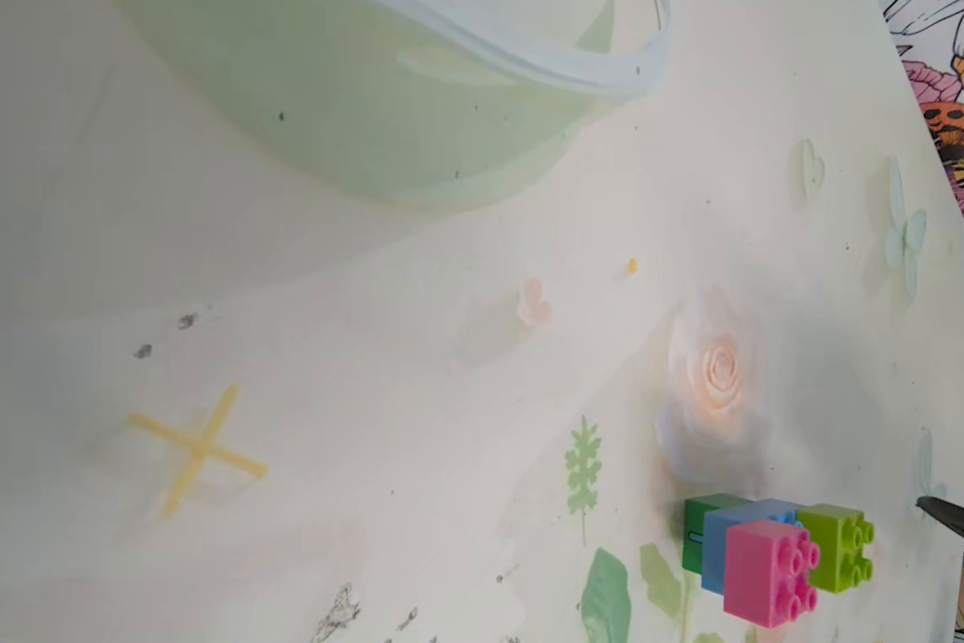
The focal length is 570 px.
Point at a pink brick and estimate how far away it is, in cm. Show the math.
Location: (771, 553)
Edge pixels: (725, 572), (806, 575)
Apparent size = √((806 − 725)² + (575 − 572)²) = 81 px
True size ≈ 3.3 cm
Depth = focal length × true size ÷ apparent size = 570 × 3.3 ÷ 81 = 23.2 cm
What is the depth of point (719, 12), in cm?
28.7
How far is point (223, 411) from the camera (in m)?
0.14
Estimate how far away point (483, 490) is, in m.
0.19
